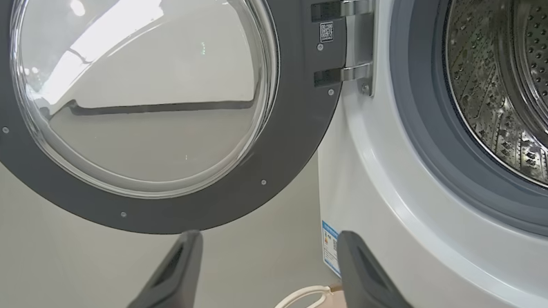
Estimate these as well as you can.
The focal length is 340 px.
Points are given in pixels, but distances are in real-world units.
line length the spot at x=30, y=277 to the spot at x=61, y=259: 3 inches
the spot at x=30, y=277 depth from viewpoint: 28 inches
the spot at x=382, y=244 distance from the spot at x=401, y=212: 3 inches
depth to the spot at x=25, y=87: 13 inches
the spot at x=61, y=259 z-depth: 30 inches
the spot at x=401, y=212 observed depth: 17 inches
